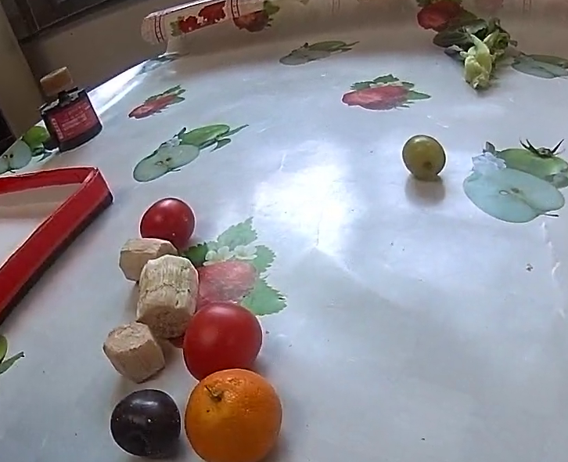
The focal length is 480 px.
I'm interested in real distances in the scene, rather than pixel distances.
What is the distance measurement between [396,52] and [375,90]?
0.426 feet

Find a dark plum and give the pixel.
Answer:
(146, 422)

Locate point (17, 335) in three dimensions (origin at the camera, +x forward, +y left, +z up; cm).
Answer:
(25.9, 16.4, -5.4)

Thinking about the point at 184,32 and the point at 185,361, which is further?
the point at 184,32

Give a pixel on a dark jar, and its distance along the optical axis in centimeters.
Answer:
(72, 117), 49.7 centimeters

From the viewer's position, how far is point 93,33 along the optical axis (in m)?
1.80

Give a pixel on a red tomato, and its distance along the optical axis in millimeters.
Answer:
(223, 340), 182 millimeters

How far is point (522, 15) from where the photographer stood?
0.52 m

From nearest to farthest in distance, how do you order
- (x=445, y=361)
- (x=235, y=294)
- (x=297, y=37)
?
(x=445, y=361), (x=235, y=294), (x=297, y=37)

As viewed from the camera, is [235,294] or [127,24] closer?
[235,294]

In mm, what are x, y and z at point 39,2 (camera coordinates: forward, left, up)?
(1880, 1101, 1153)

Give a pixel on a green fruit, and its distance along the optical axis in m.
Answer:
(422, 156), 0.274 m

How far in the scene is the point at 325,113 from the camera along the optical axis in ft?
1.30

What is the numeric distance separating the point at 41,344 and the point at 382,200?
212mm

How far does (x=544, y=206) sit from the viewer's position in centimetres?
24.7

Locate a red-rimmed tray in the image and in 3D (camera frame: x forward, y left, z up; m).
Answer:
(31, 264), at (0.291, 0.167, -0.013)

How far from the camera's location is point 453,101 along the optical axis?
1.238ft

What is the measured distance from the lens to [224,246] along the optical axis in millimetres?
272

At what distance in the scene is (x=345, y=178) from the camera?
304mm

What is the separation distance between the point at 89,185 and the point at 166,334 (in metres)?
0.17

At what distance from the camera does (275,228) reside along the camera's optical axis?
0.28 metres

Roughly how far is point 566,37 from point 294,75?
333mm
